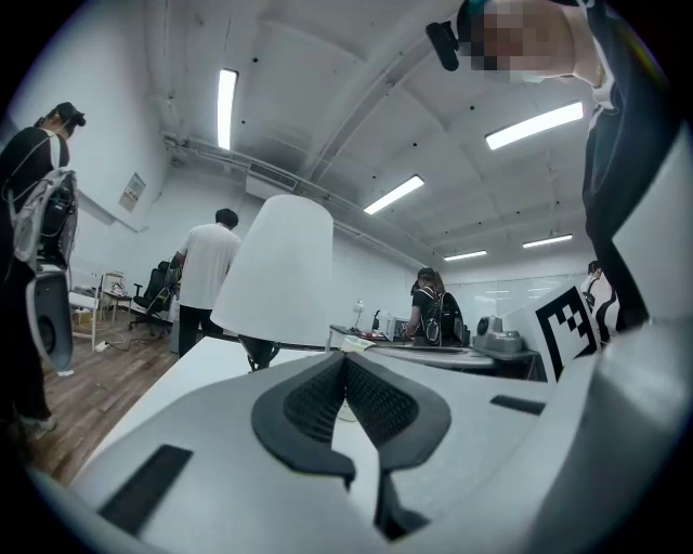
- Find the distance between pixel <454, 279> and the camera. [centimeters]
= 490.4
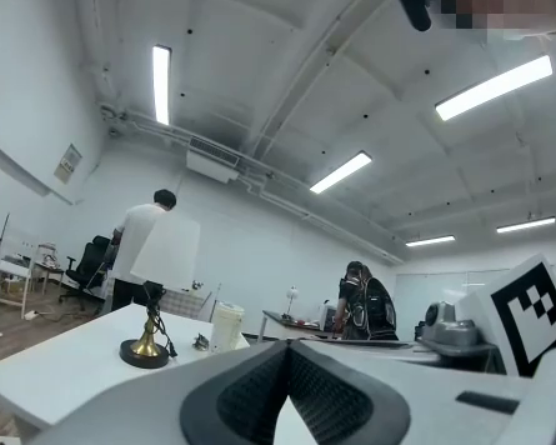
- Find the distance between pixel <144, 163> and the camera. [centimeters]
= 315.7
